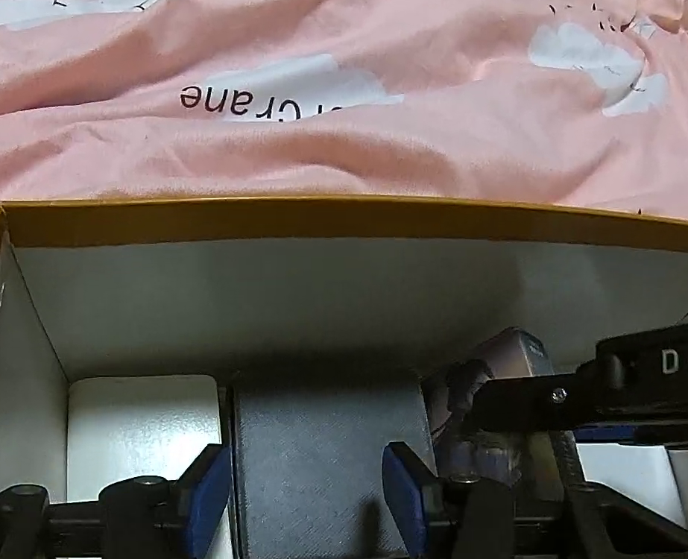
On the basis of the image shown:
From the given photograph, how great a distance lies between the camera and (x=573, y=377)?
0.479ft

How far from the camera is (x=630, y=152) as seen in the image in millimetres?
423

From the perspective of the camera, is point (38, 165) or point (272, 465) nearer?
point (272, 465)

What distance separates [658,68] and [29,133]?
2.334 ft

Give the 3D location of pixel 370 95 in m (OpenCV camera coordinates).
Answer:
(0.019, -0.131, 0.381)

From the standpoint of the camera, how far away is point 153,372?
0.647ft

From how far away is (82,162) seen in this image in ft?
0.898

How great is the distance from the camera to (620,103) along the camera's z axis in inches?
19.16

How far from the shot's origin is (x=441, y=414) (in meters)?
0.208

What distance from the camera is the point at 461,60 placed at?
0.420m

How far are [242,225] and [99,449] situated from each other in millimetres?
97

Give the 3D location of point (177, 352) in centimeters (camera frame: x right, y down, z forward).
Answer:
(-5.9, 2.5, 18.9)

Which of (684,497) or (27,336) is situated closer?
(27,336)

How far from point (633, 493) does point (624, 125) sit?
349mm

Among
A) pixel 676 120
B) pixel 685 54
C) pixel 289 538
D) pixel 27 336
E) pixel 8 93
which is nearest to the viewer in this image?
pixel 27 336

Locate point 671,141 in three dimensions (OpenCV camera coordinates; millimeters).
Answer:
(336, -146, 487)

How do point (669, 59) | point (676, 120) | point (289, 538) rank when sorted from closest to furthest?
point (289, 538)
point (676, 120)
point (669, 59)

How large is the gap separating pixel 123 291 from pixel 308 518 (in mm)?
95

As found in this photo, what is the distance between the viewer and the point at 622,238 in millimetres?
181

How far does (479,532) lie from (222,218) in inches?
3.85

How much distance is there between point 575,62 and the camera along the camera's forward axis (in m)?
0.497

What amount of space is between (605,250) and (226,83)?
0.268 meters
